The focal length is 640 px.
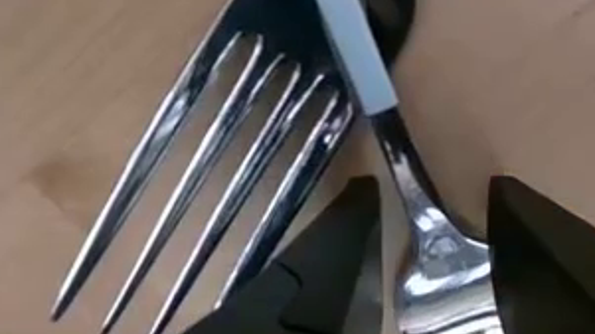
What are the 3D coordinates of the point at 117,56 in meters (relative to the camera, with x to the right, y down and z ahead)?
(-0.026, -0.016, 0.096)

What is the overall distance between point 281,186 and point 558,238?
0.04 meters

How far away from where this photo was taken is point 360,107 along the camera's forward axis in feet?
0.32

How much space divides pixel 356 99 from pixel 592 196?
4.5 cm

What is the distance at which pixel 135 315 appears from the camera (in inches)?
4.58

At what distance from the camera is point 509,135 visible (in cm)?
10.1

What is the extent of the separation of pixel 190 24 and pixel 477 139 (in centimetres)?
4.8

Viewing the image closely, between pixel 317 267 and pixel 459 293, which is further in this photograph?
pixel 459 293

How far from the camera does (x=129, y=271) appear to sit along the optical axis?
0.11 m

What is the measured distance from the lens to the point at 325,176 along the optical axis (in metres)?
0.10

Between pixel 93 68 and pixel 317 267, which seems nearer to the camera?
pixel 317 267

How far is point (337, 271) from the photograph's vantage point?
73mm

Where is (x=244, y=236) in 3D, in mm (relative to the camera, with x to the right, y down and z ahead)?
(-8, 11, 109)

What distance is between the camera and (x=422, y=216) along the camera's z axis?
0.10 meters

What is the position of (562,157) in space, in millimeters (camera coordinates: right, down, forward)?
(44, -2, 102)

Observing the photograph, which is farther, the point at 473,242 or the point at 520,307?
the point at 473,242

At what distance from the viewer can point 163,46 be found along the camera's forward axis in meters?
0.10

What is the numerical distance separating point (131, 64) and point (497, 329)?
0.08 metres

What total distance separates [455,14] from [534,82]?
0.02m

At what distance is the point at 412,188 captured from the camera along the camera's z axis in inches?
4.02

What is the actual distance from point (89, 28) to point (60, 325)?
53mm
